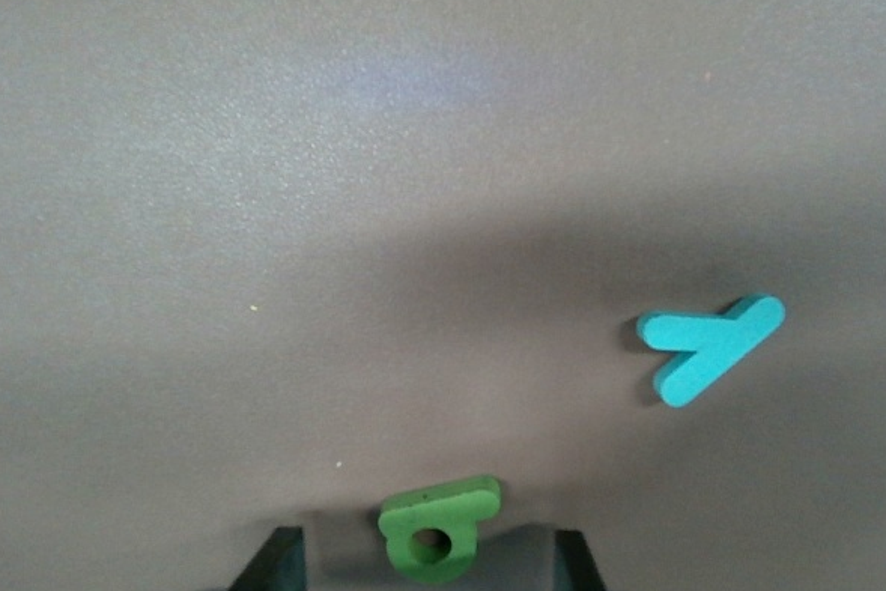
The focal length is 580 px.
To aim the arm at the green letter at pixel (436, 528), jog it 2 mm right and 13 mm up.
